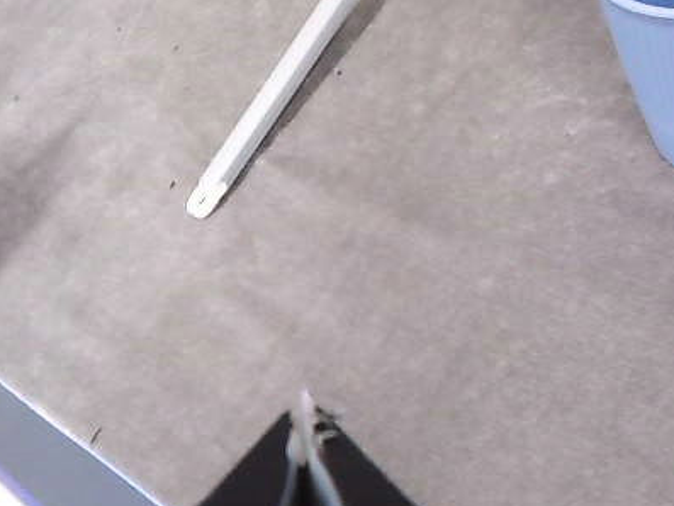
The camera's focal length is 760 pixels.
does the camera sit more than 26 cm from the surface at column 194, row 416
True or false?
True
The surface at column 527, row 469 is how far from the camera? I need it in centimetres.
Depth: 29.9 cm.
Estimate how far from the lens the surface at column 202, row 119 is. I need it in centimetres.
It's 48.7 cm away.
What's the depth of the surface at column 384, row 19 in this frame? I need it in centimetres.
46.2 cm or so.
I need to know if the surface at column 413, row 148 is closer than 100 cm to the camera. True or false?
True
